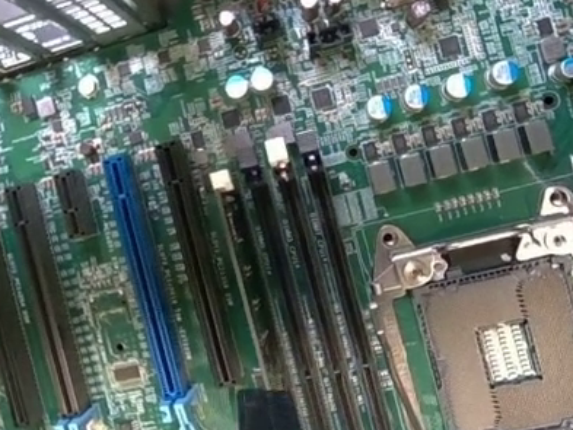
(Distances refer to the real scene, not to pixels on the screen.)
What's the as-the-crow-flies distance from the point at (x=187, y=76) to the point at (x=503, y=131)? ~4.4 inches
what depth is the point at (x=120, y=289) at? ~8.5 inches
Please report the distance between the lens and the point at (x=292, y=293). ~8.2 inches
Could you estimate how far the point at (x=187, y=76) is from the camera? ~8.2 inches
